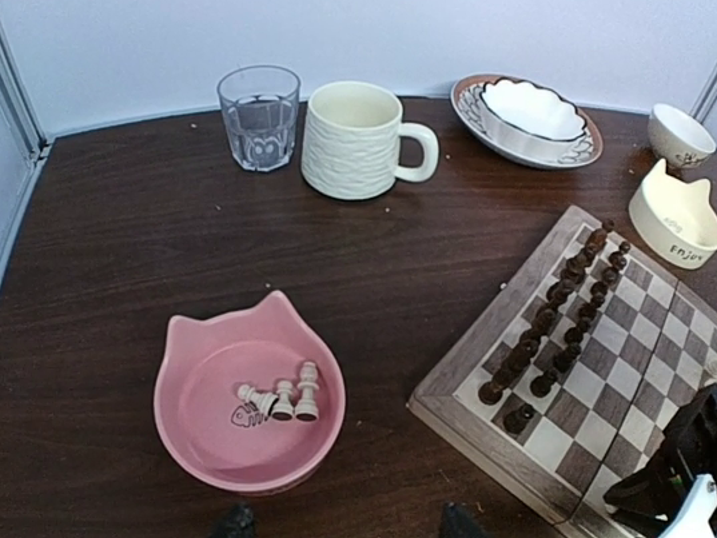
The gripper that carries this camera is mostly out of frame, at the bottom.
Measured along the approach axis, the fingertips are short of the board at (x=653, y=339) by 23 cm.
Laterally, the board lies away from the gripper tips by 28 cm to the right.
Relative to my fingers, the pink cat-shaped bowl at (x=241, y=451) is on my left.
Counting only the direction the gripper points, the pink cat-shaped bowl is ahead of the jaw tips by 15 cm.
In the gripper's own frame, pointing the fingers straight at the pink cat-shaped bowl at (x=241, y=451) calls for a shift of 7 cm to the left and 13 cm down.
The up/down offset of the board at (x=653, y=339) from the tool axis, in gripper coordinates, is 9 cm down.
